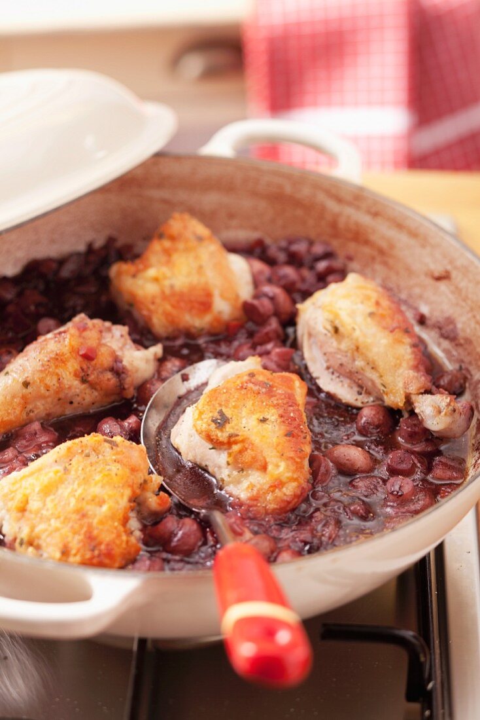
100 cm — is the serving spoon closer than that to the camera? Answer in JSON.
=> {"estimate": true}
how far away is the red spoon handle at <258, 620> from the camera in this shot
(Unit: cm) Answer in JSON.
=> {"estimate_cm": 51.4}
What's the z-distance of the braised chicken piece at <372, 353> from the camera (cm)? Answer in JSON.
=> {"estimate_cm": 78.5}
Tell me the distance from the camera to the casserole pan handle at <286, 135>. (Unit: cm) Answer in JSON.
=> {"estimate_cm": 96.2}
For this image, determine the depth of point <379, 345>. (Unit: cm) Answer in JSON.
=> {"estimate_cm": 78.6}
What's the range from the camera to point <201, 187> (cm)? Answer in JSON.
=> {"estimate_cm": 97.7}
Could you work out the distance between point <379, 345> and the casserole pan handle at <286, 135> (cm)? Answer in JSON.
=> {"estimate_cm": 25.3}
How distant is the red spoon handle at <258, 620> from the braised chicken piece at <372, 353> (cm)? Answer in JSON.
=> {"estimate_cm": 30.5}
